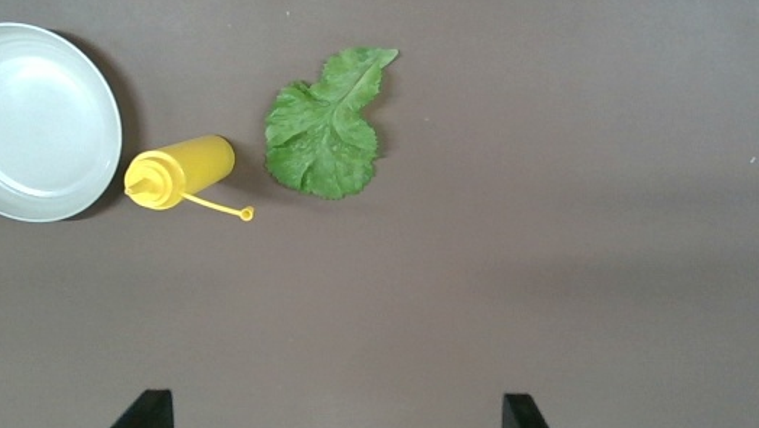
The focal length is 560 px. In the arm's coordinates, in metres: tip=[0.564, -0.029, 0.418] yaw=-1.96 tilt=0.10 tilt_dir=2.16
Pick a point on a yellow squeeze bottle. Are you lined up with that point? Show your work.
Yellow squeeze bottle: at (165, 177)
Where the gripper would land: (389, 178)
Gap right in the picture ≈ -0.168 m
Gap up in the picture ≈ 0.025 m
Picture right, in the arm's axes = (cos(yaw), sin(yaw)) = (cos(-1.96), sin(-1.96)) = (-0.379, -0.925)
Picture up, in the arm's axes = (-sin(yaw), cos(yaw)) = (0.925, -0.379)
Move = gap right × picture right + gap up × picture up = -0.168 × (-0.379, -0.925) + 0.025 × (0.925, -0.379) = (0.087, 0.146) m
New position = tip + move = (0.564, -0.029) + (0.087, 0.146) = (0.651, 0.117) m
Distance to move = √(0.087² + 0.146²) = 0.170 m
Lined up (within 0.02 m)? 0.170 ≥ 0.02, so no
